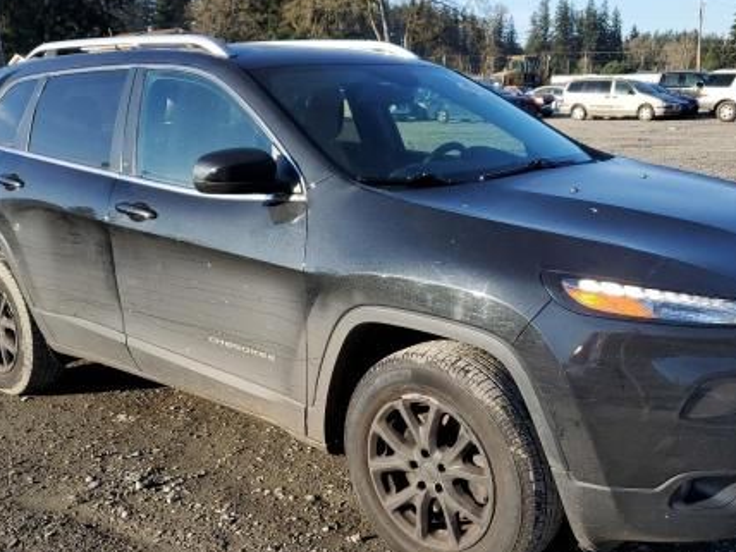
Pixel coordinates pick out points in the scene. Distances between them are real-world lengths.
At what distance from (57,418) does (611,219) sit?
10.2 ft

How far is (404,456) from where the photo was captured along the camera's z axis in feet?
9.86

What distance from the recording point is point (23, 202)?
4486 mm

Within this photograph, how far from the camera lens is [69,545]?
3334 mm

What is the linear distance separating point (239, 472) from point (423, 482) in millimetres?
1228

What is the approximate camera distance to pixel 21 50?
58.8m

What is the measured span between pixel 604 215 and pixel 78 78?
110 inches

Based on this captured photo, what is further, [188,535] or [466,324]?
[188,535]

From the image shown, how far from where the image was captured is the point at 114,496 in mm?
3737

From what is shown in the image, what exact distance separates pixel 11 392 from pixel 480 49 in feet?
240

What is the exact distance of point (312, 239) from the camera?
3171mm

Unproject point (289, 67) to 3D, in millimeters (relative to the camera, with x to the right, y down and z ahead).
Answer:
(-327, -874, 3758)

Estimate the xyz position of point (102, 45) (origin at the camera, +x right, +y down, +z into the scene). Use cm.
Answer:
(-131, -114, 446)

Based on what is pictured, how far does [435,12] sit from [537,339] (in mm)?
61604

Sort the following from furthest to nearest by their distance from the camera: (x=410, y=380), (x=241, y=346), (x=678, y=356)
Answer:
(x=241, y=346) > (x=410, y=380) > (x=678, y=356)

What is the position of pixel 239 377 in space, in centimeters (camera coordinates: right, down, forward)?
(-51, 40, 351)

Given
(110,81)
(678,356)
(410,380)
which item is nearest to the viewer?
(678,356)

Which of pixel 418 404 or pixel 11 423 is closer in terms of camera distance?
pixel 418 404

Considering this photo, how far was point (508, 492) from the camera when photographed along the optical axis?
2717 millimetres

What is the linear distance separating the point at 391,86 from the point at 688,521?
228cm

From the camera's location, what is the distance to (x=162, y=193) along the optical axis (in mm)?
3756

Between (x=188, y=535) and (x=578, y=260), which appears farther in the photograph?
(x=188, y=535)

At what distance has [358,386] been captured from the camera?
310cm
